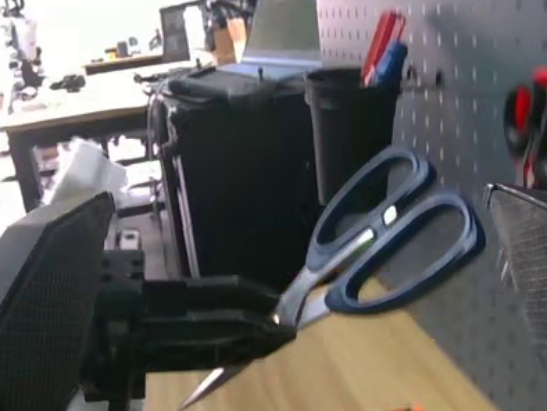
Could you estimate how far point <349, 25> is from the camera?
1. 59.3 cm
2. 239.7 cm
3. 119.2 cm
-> 1
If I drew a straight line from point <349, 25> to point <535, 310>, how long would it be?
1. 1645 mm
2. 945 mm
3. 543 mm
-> 3
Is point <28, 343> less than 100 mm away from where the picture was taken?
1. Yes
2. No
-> 1
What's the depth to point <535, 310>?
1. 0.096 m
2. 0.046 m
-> 1
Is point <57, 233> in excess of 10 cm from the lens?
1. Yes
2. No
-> 2
